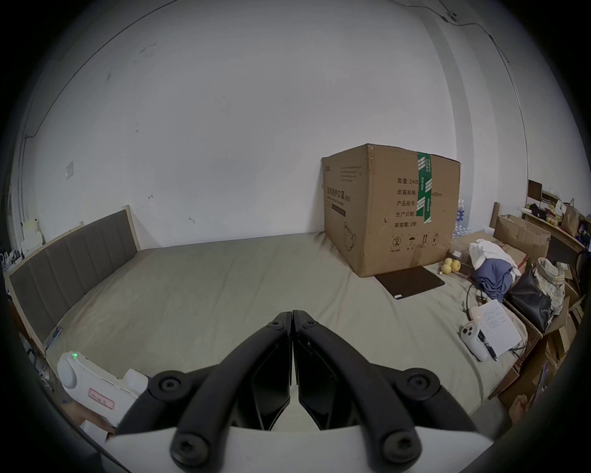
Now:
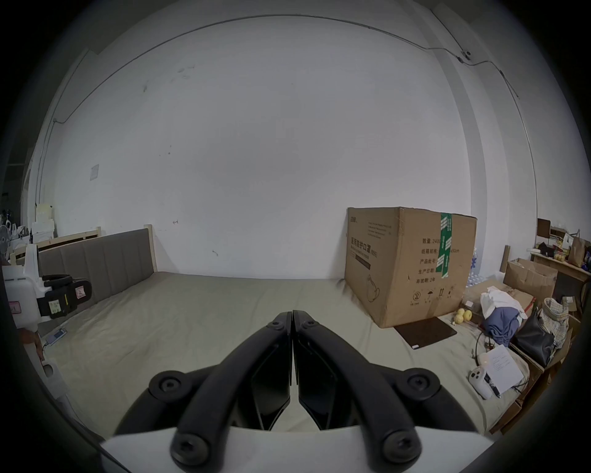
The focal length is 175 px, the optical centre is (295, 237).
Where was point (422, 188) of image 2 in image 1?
[401, 137]
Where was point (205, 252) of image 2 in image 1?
[182, 221]
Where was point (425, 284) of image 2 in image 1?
[405, 229]
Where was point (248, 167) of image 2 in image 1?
[214, 128]
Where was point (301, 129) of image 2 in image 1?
[266, 84]
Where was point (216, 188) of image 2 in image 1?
[185, 155]
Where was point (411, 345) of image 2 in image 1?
[393, 295]
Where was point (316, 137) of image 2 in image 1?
[283, 90]
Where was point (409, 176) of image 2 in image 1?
[387, 124]
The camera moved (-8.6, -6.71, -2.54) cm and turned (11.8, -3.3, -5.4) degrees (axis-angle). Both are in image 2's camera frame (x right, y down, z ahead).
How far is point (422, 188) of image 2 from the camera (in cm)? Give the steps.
Same point in image 1: (401, 137)
Lens distortion: too large to triangulate
Depth by eye ≈ 114.3 cm
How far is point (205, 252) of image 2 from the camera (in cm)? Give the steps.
Same point in image 1: (182, 221)
Lens distortion: too large to triangulate
Depth by eye ≈ 115.5 cm
